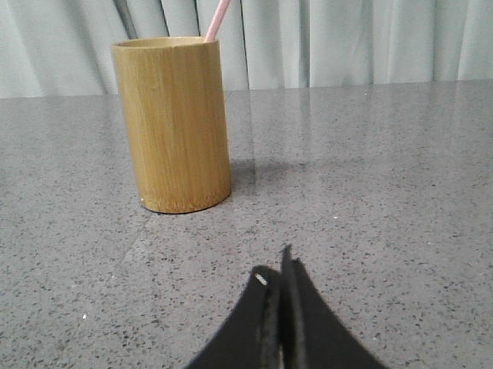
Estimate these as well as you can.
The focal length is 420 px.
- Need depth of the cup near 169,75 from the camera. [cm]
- 29.9 centimeters
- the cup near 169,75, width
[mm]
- 77 millimeters
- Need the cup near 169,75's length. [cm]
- 14.9 centimeters
